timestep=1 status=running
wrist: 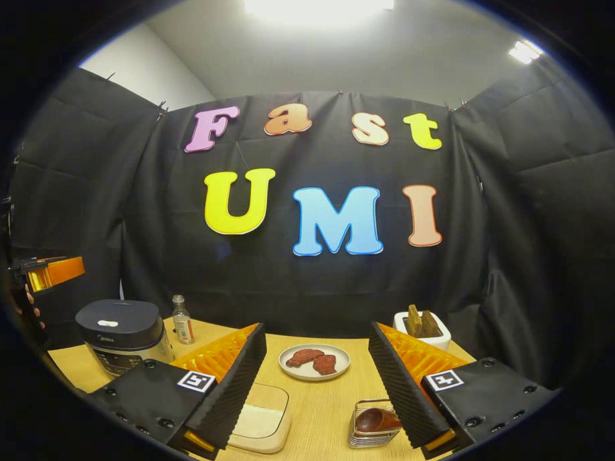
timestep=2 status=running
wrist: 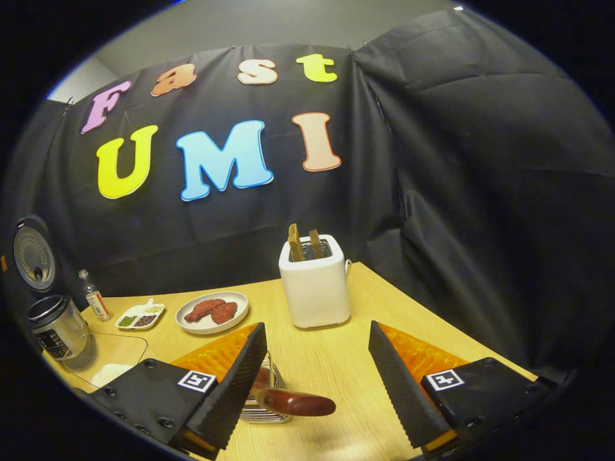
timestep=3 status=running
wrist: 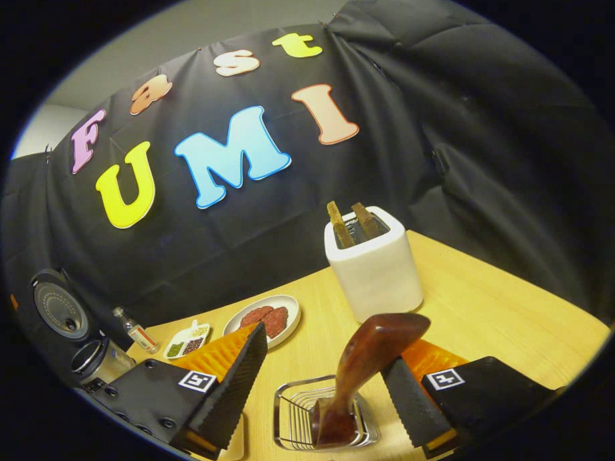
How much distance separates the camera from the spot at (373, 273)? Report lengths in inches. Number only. 10.9
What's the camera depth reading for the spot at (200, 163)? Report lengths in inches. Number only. 24.4
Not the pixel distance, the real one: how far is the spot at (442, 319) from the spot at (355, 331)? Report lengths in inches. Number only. 5.8
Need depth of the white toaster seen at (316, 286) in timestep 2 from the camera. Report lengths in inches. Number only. 14.3
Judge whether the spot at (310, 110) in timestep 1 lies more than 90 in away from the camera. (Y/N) N
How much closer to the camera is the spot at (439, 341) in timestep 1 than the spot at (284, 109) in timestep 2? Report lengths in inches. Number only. 16.5
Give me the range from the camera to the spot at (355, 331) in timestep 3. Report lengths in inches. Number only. 12.5
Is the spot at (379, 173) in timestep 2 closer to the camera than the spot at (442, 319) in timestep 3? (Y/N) N
